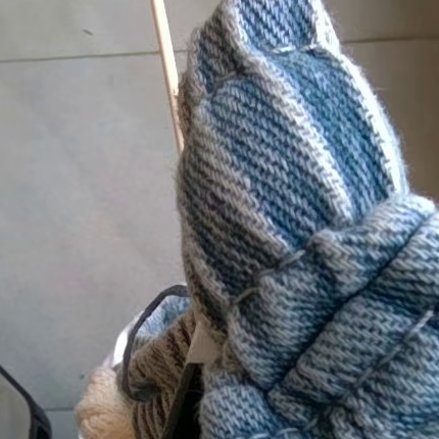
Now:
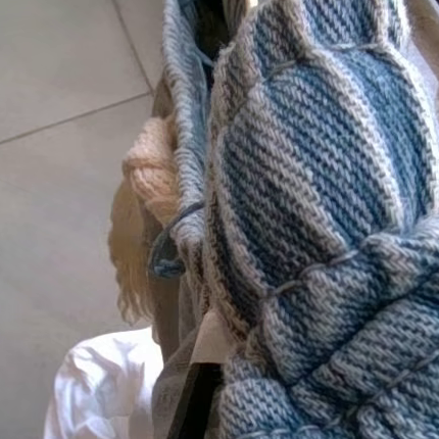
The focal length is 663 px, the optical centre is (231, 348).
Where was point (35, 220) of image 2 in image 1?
[144, 144]
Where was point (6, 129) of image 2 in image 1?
[142, 40]
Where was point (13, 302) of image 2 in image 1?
[99, 222]
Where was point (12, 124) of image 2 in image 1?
[150, 37]
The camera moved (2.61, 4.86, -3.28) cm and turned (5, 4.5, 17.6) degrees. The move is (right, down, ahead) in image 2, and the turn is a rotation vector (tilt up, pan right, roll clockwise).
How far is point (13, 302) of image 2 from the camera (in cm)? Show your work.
Same point in image 1: (99, 222)
Lens distortion: small
Corrected for the turn = (99, 222) rotated by (-5, -4.5, -17.6) degrees = (23, 332)
Shift in y = 332 − 302 = 30 px
Pixels from centre = 332 − 348 = -16 px
Depth = (focal length × move down − pixels from centre × move ahead) ÷ shift = (663 × 4.86 − (-16) × (-3.28)) ÷ 30 = (3222.18 − 52.48) ÷ 30 = 3169.7 ÷ 30 = 105.7 cm
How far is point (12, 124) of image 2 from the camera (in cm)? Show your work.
Same point in image 1: (150, 37)
Lens distortion: small
Corrected for the turn = (150, 37) rotated by (-5, -4.5, -17.6) degrees = (20, 145)
Shift in y = 145 − 124 = 21 px
Pixels from centre = 145 − 348 = -203 px
Depth = (focal length × move down − pixels from centre × move ahead) ÷ shift = (663 × 4.86 − (-203) × (-3.28)) ÷ 21 = (3222.18 − 665.84) ÷ 21 = 2556.34 ÷ 21 = 121.7 cm
